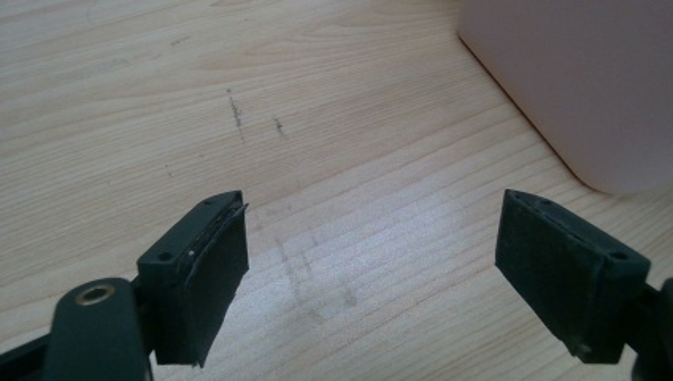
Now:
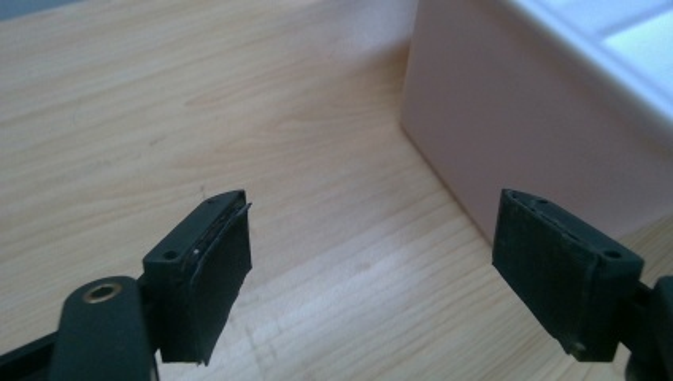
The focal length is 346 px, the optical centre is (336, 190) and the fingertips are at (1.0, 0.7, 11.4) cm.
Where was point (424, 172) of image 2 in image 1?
[485, 83]
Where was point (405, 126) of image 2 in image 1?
[463, 35]
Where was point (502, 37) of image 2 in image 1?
out of view
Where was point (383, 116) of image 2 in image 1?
[437, 24]
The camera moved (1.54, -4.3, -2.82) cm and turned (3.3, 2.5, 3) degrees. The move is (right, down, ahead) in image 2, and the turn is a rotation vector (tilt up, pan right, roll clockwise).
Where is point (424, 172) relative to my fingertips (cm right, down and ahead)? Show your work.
In image 1: (485, 83)
Lens distortion: small
Without the rotation = (485, 83) rotated by (-3.3, -2.5, -3) degrees = (460, 99)
Parallax in y = 99 - 172 = -73 px
Pixels from centre = 99 - 190 = -91 px
Depth = (focal length * move down - pixels from centre * move ahead) / parallax = (346 * (-4.3) - (-91) * (-2.82)) / (-73) = (-1487.8 - 256.62) / (-73) = -1744.42 / (-73) = 23.9 cm
Right of the camera = (x - centre x) * depth / focal length = (424 - 336) * 23.9 / 346 = 6.1 cm
Down from the camera = (y - centre y) * depth / focal length = (172 - 190) * 23.9 / 346 = -1.2 cm
Offset = (right, down, depth) - fingertips = (6.1, -1.2, 23.9) - (1.0, 0.7, 11.4) = (5.1, -1.9, 12.5) cm
Between the fingers? no
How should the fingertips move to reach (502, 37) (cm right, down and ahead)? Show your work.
In image 1: out of view, so can't triangulate
Depth by eye ~ 13.7 cm
Right of the camera = (x - centre x) * depth / focal length = (502 - 336) * 13.7 / 346 = 6.6 cm
Down from the camera = (y - centre y) * depth / focal length = (37 - 190) * 13.7 / 346 = -6.1 cm
Offset = (right, down, depth) - fingertips = (6.6, -6.1, 13.7) - (1.0, 0.7, 11.4) = (5.6, -6.8, 2.3) cm
Between the fingers? no
